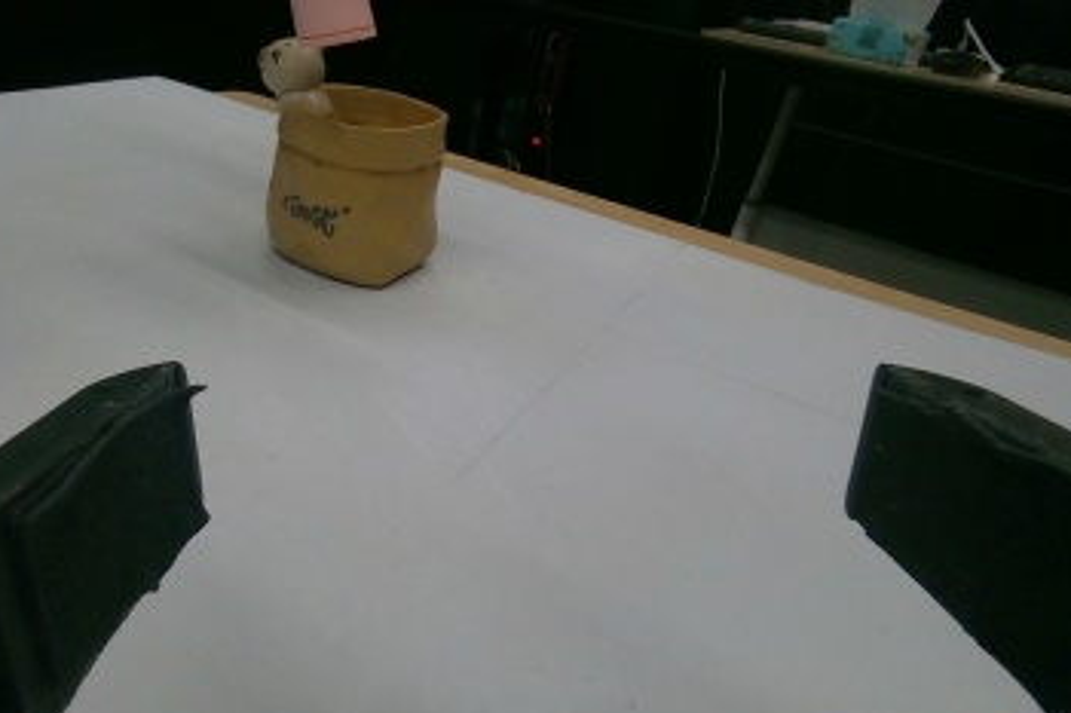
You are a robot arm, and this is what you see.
the small tan pouch-shaped holder camera depth: 11.2 inches.
the small tan pouch-shaped holder width (real): 2.9 inches.
